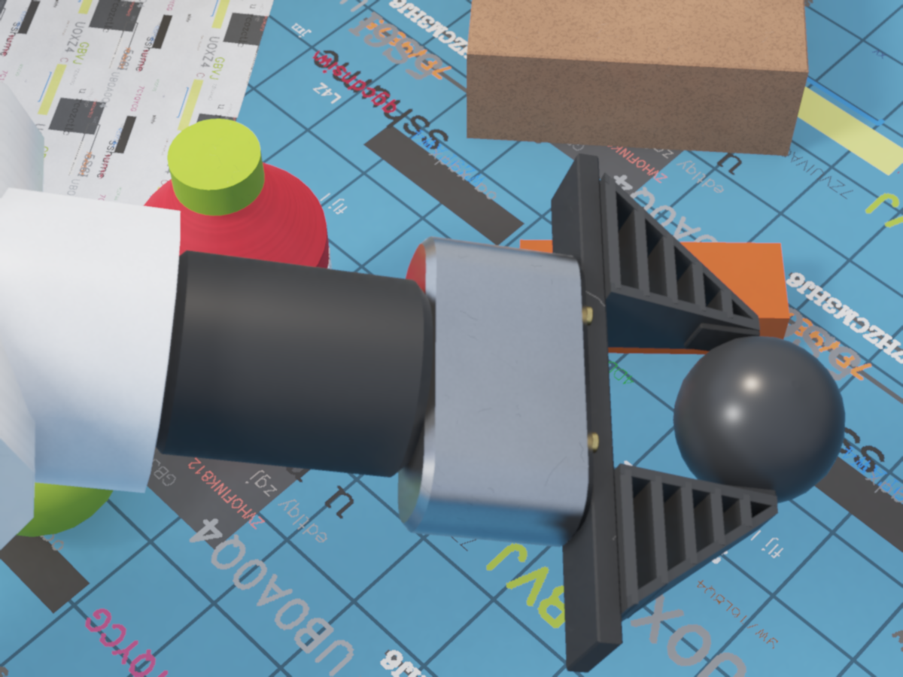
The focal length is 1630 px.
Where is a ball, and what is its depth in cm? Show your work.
Position in the image: (760, 417)
Edges: (679, 391), (843, 439)
Apparent span = sqrt((843 - 679)^2 + (439 - 391)^2) = 171 px
True span: about 4.2 cm
Distance = focal length * true span / apparent span = 1630 * 4.2 / 171 = 40.0 cm
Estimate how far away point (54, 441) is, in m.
0.349
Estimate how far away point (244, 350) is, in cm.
35.9
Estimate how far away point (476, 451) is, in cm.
37.0
